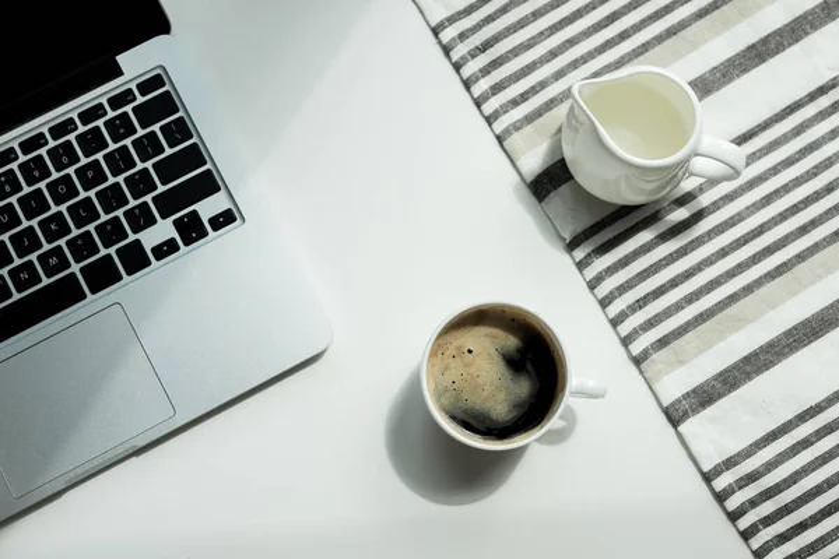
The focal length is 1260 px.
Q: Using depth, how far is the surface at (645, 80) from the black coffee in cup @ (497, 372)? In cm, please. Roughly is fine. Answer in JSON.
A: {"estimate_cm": 19}
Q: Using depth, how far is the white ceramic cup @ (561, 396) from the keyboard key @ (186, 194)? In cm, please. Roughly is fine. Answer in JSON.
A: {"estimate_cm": 24}
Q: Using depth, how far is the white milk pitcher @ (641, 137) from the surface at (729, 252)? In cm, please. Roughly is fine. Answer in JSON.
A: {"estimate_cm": 9}
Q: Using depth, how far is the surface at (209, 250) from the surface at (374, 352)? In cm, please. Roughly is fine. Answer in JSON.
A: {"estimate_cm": 11}
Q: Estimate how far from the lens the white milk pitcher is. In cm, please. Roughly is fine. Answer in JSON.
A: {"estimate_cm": 75}
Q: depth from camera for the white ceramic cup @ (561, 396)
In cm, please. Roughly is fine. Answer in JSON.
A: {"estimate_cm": 70}
